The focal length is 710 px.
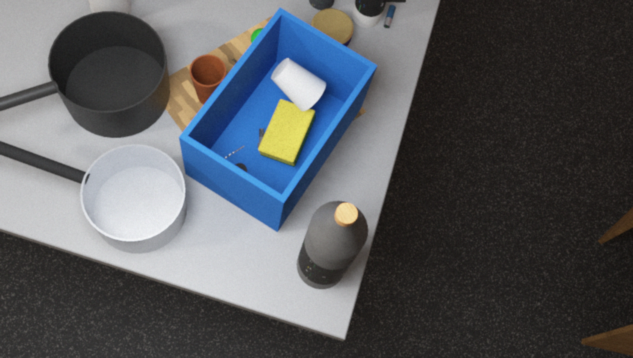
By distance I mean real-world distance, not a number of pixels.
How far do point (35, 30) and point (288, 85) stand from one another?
0.520 meters

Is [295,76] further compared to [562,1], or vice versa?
[562,1]

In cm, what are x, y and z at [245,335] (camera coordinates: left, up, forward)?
(19.6, -43.1, 196.5)

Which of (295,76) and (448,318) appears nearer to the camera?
(295,76)

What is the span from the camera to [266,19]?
4.703 ft

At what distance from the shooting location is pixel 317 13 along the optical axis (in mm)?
1415

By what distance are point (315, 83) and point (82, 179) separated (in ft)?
1.406

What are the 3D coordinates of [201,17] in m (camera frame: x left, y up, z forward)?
(0.228, 0.322, 1.420)

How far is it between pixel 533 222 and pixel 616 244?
26.3 centimetres

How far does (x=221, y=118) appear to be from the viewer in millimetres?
1269

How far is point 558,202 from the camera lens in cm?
220.7

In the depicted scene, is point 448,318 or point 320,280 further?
point 448,318

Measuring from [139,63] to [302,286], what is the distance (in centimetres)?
52.8

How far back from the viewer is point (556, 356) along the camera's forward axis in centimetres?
204.0

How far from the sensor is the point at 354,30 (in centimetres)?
144.9

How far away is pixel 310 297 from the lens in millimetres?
1251

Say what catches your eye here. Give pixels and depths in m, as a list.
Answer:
- battery (390, 16): 1.452 m
- bottle (331, 244): 1.025 m
- pot (124, 194): 1.274 m
- can (334, 24): 1.407 m

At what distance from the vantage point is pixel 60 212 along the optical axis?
4.115ft
